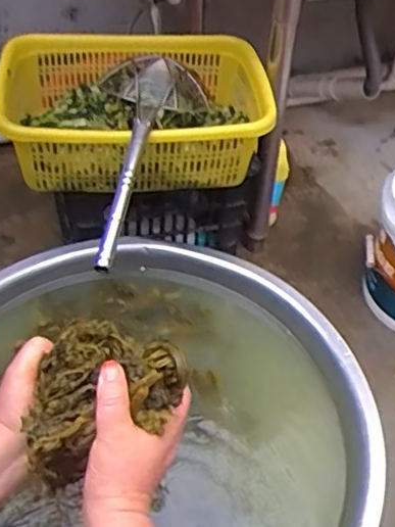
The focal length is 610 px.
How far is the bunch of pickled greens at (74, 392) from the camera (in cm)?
48.8
